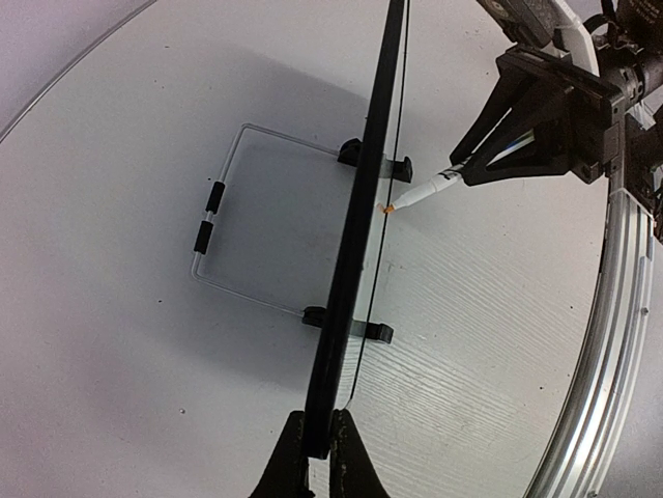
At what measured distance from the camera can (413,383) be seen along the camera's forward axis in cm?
28.0

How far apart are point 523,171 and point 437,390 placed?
0.641ft

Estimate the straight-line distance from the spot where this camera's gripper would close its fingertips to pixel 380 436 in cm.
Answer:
20.7

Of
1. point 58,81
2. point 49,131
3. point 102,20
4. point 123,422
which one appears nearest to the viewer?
point 123,422

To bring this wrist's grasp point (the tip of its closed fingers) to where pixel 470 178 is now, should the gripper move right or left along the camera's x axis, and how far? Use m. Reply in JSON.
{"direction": "right", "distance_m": 0.091}

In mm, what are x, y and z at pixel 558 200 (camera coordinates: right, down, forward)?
(295, -52, 370)

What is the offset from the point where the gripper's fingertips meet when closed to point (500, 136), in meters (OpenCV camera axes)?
(0.104, -0.114, 0.089)

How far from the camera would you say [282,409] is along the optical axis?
260 mm

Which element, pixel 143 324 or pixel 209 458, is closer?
pixel 209 458

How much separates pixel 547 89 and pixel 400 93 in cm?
23.7

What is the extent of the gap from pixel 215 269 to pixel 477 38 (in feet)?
1.642

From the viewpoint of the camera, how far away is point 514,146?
19.9 centimetres

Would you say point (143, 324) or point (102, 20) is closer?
point (143, 324)

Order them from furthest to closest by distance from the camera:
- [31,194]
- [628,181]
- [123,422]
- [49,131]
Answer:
[628,181], [49,131], [31,194], [123,422]

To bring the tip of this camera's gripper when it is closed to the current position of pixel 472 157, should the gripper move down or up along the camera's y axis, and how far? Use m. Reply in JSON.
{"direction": "up", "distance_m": 0.104}

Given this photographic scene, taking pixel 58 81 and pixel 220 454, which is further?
pixel 58 81

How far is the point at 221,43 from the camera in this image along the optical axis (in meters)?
0.372

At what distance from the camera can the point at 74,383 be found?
9.32 inches

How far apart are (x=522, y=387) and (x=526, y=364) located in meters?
0.023

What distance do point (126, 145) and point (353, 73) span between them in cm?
26.5

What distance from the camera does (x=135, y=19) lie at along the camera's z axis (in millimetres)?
376

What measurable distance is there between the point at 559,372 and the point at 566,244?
0.493 feet

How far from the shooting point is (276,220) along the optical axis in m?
0.309

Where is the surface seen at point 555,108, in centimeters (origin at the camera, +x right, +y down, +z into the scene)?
(13.4, -7.7, 16.2)

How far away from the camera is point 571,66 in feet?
0.526

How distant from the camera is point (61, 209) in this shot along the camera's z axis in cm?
28.2

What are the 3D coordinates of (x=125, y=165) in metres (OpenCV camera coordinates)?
(-0.194, -0.076, 0.306)
